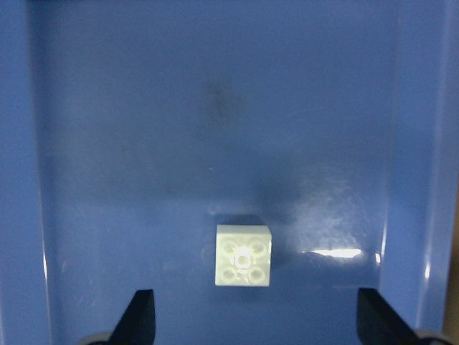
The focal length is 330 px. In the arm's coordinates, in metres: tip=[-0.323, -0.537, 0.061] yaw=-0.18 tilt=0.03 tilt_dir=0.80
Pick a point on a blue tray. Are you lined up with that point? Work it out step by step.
Blue tray: pixel (161, 121)
Going straight down, the gripper lands at: (251, 262)
Error right in the picture ≈ -0.054 m
Error up in the picture ≈ 0.087 m
Picture right, in the arm's axes = (cos(yaw), sin(yaw)) = (cos(-0.18), sin(-0.18)) = (0.984, -0.179)
Picture up, in the arm's axes = (-sin(yaw), cos(yaw)) = (0.179, 0.984)
Move = error right × picture right + error up × picture up = -0.054 × (0.984, -0.179) + 0.087 × (0.179, 0.984) = (-0.038, 0.095) m
Target = tip + move = (-0.323, -0.537) + (-0.038, 0.095) = (-0.361, -0.442) m
Distance to move = √((-0.038)² + 0.095²) = 0.102 m
Lined up (within 0.02 m)? 0.102 ≥ 0.02, so no
